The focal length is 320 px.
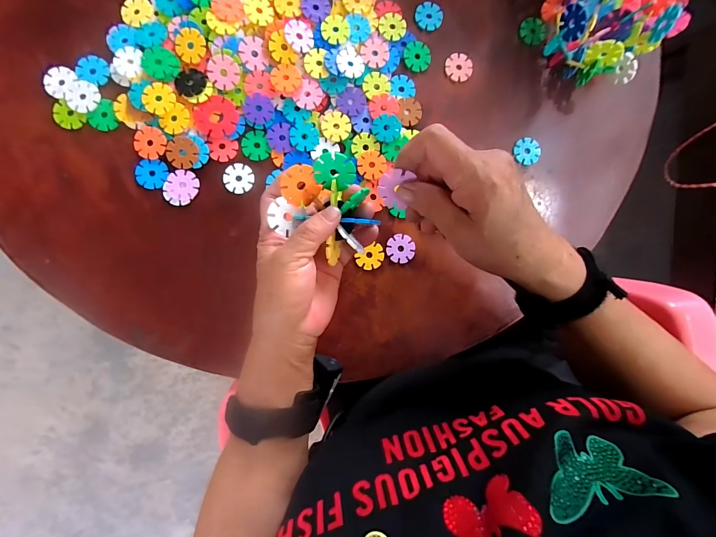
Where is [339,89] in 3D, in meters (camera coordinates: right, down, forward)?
(-0.021, -0.194, 0.348)

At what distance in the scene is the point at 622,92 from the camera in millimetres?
386

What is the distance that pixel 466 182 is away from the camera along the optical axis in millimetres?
195

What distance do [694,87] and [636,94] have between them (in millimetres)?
477

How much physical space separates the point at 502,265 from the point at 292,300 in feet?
0.475

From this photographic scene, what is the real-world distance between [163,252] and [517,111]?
0.420 metres

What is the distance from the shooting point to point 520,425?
8.00 inches

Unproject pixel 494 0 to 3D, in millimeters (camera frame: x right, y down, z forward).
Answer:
(158, -312, 376)

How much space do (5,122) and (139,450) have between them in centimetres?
80.3

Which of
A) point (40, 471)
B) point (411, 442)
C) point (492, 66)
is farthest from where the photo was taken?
point (40, 471)

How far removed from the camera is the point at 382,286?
353 mm

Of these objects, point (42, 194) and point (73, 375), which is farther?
point (73, 375)

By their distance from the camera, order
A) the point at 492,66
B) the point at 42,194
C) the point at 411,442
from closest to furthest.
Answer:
the point at 411,442
the point at 42,194
the point at 492,66

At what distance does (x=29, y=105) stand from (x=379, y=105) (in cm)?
35.5

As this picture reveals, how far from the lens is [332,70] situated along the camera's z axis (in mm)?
342

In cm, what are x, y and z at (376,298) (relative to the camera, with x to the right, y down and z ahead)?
(2.0, 3.3, 35.1)

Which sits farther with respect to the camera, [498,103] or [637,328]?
[498,103]

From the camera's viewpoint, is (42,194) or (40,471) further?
(40,471)

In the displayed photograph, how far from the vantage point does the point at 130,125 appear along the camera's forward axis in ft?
1.073

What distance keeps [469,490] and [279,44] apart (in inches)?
16.47

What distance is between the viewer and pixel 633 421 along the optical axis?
195 millimetres

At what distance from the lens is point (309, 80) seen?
0.344m

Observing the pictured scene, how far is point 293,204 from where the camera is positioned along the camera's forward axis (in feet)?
0.831
